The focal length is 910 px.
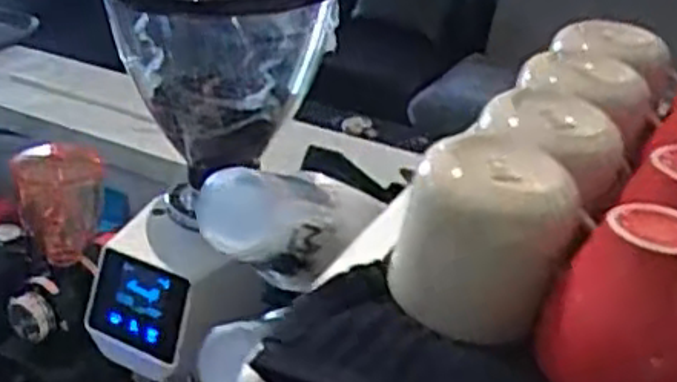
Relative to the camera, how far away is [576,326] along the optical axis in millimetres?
450

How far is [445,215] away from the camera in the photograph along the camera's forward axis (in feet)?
1.529

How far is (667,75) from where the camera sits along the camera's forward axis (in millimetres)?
677

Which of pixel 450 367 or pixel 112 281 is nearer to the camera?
pixel 450 367

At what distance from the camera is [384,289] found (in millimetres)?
489

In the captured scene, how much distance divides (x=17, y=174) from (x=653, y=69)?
0.663 metres

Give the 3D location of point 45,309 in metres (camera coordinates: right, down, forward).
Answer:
(-0.337, 0.136, 1.025)

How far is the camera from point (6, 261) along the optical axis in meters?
1.103

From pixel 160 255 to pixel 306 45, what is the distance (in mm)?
275

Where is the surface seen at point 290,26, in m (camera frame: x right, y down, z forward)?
(-0.041, -0.143, 0.787)

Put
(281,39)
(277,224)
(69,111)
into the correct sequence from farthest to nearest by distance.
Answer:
(69,111)
(281,39)
(277,224)

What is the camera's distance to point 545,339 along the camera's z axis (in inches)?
17.93

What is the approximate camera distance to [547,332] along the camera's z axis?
0.455 metres

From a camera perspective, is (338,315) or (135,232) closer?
(338,315)

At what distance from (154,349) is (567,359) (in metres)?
0.511

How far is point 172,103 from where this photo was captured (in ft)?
2.819

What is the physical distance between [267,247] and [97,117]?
0.747 meters

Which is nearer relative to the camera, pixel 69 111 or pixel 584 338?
pixel 584 338

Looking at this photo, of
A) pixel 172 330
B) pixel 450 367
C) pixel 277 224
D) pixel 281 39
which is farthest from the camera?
pixel 172 330

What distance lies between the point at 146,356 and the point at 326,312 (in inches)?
17.90

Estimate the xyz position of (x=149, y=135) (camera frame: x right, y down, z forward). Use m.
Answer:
(-0.259, -0.076, 1.234)

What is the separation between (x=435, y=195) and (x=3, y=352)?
0.768m

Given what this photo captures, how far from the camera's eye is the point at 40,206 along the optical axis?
0.991 m
